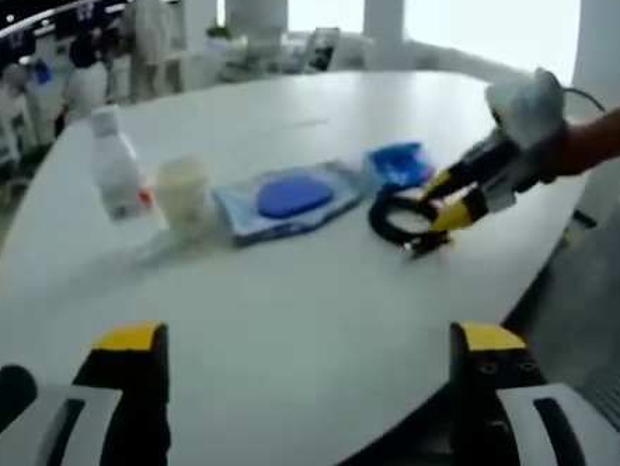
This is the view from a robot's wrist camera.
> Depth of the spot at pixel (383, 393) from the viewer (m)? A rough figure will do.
Approximately 0.2 m.
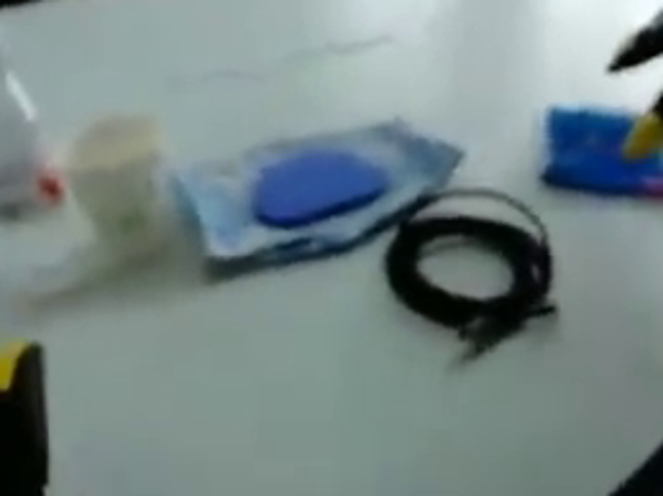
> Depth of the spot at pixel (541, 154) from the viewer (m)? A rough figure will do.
Approximately 0.5 m.
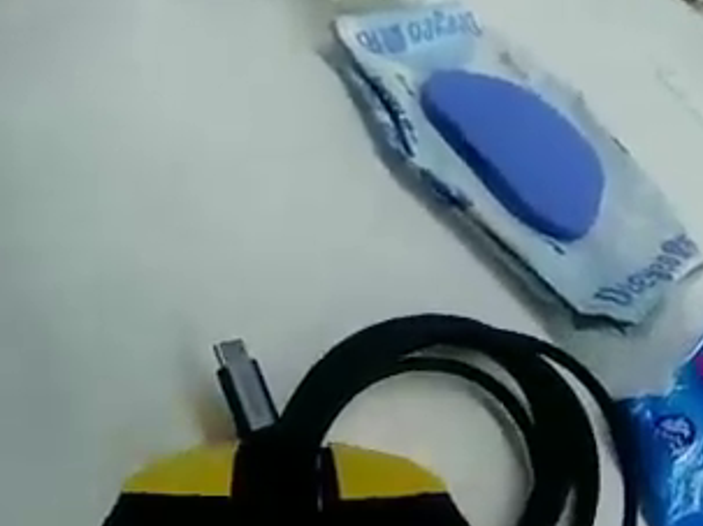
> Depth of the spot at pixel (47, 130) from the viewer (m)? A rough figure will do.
Approximately 0.2 m.
